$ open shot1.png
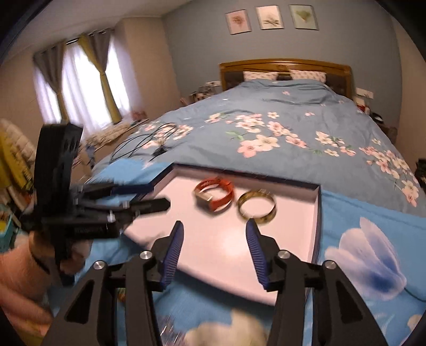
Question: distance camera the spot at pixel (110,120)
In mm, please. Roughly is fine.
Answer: 2081 mm

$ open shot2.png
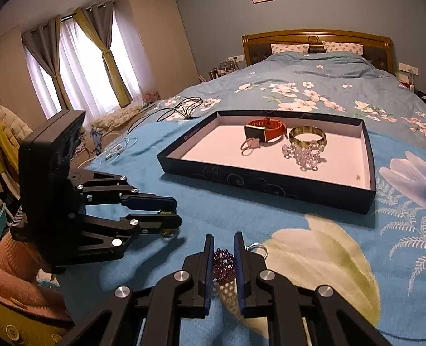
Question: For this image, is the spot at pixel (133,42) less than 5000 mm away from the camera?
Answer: yes

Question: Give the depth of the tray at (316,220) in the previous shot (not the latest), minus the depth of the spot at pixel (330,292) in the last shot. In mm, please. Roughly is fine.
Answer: 132 mm

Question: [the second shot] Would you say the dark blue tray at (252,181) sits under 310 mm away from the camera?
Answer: yes

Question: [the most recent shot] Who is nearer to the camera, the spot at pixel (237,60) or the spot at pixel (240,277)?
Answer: the spot at pixel (240,277)

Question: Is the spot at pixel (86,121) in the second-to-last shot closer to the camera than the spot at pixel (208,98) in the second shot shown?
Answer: no

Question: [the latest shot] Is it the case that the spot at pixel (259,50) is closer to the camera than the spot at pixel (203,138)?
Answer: no

